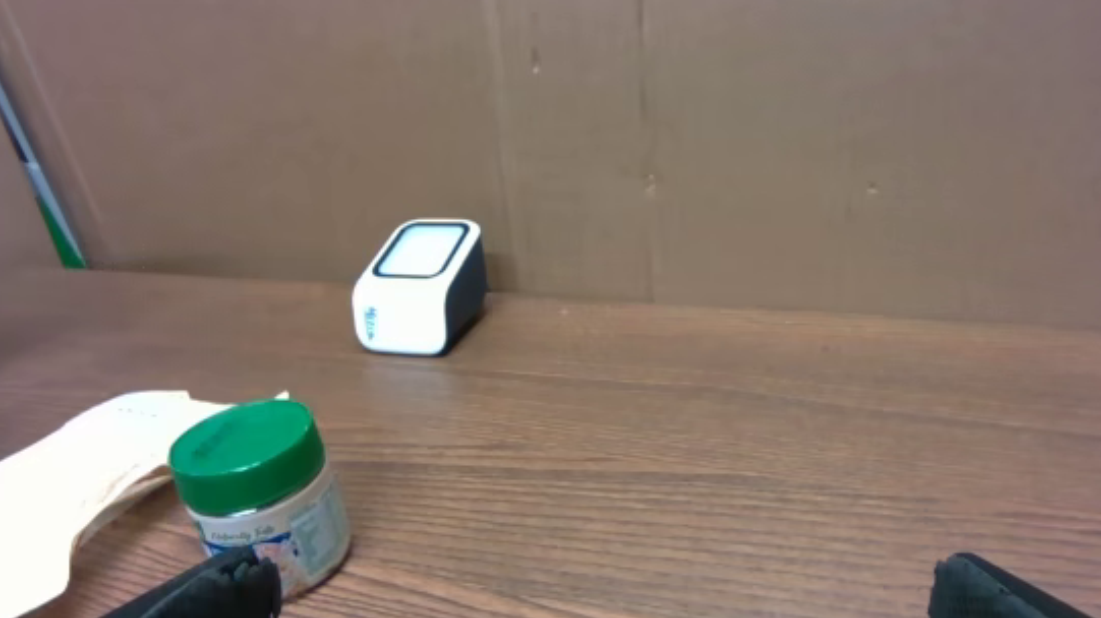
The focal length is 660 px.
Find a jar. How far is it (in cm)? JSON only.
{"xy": [253, 476], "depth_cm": 29.9}
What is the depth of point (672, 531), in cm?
36.4
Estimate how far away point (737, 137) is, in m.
0.565
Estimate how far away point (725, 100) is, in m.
0.556
